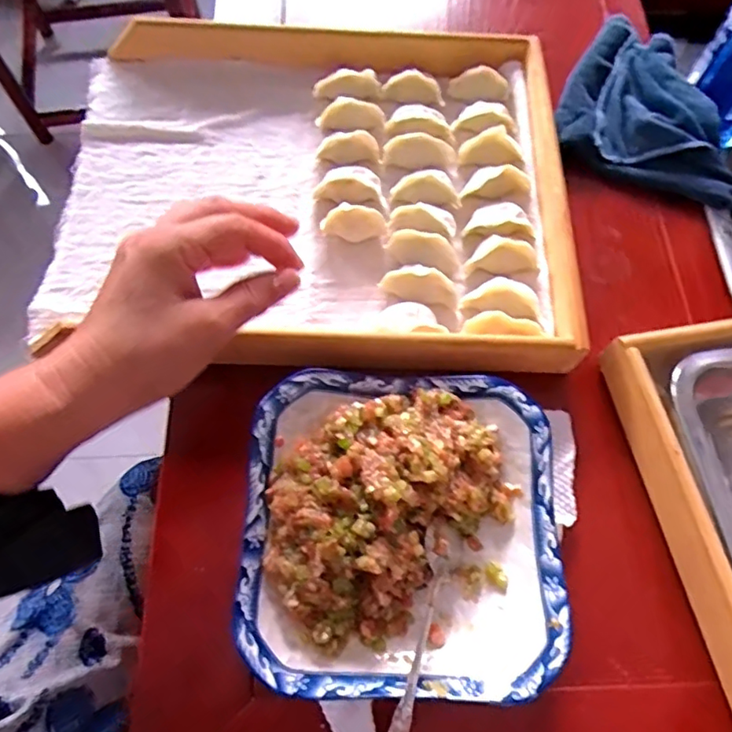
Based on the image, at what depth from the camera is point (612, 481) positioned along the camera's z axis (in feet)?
1.274

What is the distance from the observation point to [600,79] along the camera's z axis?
1.688 ft

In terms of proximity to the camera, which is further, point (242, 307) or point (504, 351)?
point (504, 351)

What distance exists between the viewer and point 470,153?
0.474m

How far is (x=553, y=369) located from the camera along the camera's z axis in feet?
1.342

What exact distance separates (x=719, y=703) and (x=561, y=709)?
0.093 metres

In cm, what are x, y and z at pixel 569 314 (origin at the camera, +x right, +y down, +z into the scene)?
(14.1, -3.6, 39.9)

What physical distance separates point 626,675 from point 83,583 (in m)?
0.391

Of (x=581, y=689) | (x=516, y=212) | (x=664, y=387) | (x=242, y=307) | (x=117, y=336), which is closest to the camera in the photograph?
(x=117, y=336)

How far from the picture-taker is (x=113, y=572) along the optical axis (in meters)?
0.455

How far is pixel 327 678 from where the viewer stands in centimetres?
30.5

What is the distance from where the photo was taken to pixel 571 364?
403mm

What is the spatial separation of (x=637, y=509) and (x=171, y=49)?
547 mm

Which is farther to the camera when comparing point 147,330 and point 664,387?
point 664,387

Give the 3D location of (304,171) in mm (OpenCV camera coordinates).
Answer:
(-52, -167, 489)

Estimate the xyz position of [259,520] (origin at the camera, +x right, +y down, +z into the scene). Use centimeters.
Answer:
(-6.4, 9.3, 34.4)

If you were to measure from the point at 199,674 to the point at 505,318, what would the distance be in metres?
0.289

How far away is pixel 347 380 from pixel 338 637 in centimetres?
15.2

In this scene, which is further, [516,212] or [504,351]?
[516,212]

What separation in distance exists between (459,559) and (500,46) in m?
0.429

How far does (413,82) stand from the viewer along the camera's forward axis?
0.489 m

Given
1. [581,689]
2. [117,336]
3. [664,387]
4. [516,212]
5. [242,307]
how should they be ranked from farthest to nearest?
[516,212] → [664,387] → [581,689] → [242,307] → [117,336]

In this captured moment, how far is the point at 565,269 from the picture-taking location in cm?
41.5
